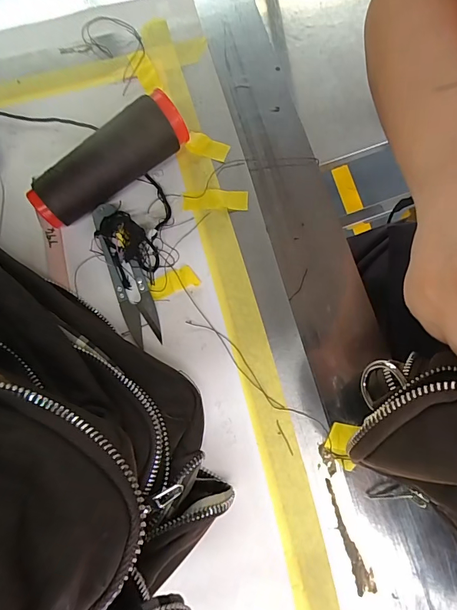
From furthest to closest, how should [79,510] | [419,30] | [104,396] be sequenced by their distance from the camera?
[419,30]
[104,396]
[79,510]

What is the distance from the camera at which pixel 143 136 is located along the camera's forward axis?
0.246 metres

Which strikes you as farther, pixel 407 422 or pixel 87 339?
pixel 87 339

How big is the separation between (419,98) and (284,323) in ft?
0.496

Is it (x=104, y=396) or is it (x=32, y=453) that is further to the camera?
(x=104, y=396)

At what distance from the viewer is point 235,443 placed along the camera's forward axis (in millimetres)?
230

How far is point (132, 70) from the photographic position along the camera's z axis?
29.9cm

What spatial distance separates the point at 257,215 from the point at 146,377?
0.137 m

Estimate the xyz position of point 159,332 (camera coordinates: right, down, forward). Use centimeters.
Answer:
(-4.6, 1.8, 24.9)

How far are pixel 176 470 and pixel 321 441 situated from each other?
0.291ft

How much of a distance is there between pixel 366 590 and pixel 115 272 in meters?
0.241

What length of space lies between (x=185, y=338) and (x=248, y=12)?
28.2 cm

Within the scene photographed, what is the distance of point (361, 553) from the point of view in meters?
0.212

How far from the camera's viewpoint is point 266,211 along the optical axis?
0.270 meters

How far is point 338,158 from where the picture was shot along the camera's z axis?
58.2 centimetres

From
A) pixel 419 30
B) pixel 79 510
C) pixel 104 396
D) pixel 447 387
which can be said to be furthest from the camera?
pixel 419 30

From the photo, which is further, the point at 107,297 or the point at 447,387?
the point at 107,297

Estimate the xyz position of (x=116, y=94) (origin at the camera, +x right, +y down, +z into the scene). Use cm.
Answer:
(-9.0, -16.8, 29.9)

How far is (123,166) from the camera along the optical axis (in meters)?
0.250

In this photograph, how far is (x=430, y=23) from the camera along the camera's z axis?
0.216 m

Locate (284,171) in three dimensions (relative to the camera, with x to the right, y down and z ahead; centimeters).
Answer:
(4.2, -9.9, 27.7)

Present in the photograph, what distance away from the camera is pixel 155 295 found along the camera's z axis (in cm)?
25.5

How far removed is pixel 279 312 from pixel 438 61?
167 millimetres
